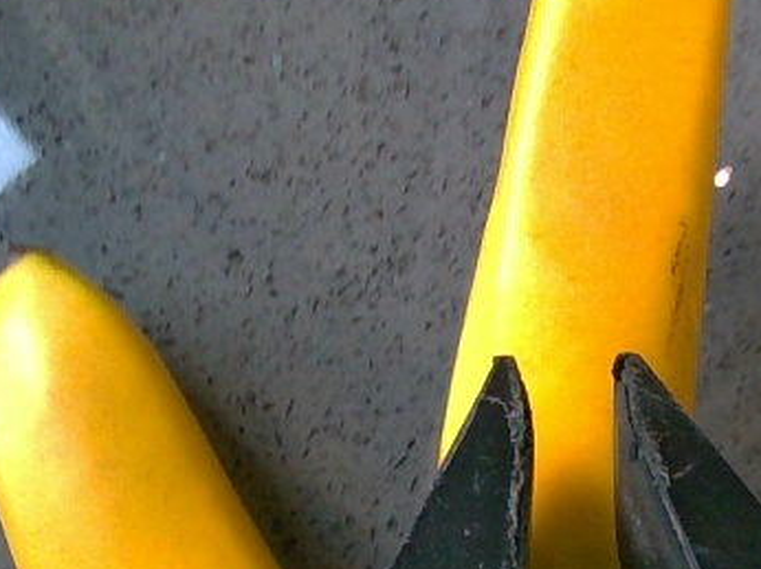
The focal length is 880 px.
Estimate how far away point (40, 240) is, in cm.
19.4
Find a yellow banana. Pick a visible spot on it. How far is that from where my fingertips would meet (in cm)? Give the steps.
Where the fingertips would meet: at (570, 384), depth ≈ 10.0 cm
Yellow banana: at (592, 264), depth ≈ 11.4 cm
Ahead = object depth - fingertip depth = 11.4 - 10.0 = 1.4 cm
Right of the fingertips ≈ 0.4 cm
Down from the fingertips ≈ -1.3 cm
Straight-line distance = √(ahead² + right² + down²) = √(1.4² + 0.4² + (-1.3)²) = 2.0 cm
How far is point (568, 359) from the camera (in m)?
0.108
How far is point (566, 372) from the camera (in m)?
0.107
